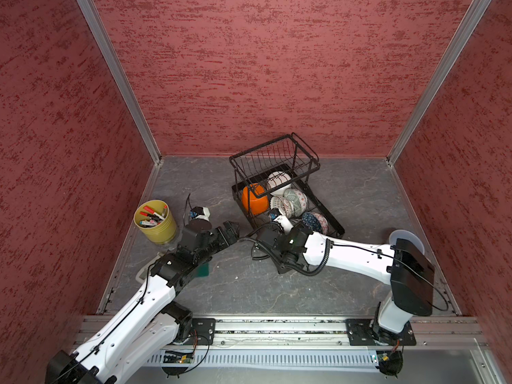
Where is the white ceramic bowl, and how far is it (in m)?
(279, 181), 0.813 m
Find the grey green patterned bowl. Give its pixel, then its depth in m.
(299, 200), 0.935 m
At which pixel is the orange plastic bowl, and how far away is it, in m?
(254, 200), 0.951 m
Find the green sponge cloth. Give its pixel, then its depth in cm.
(203, 269), 87.9 cm
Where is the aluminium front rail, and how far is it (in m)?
(295, 332), 0.762 m
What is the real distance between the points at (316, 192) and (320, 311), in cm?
49.0
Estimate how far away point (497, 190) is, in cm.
71.0
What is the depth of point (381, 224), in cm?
100.3
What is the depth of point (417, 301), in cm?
45.3
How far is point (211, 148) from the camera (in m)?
1.233
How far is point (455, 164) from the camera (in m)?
0.871
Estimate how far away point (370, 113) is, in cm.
107.2
